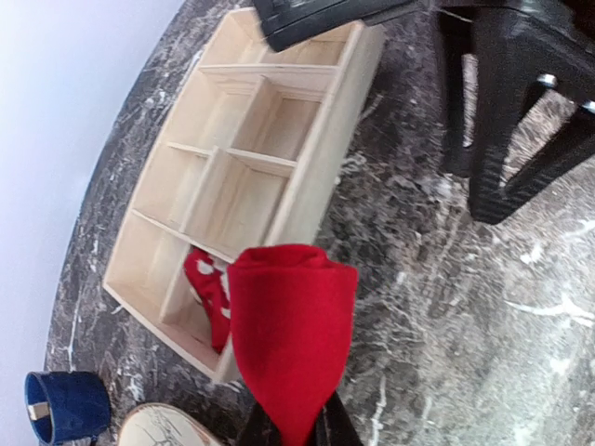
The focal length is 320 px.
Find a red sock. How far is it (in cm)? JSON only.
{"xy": [292, 296], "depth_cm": 7.0}
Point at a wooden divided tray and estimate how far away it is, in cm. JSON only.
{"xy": [238, 176], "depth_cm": 26.5}
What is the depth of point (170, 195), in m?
0.297
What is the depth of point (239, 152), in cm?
24.0
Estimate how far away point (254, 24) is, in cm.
28.9
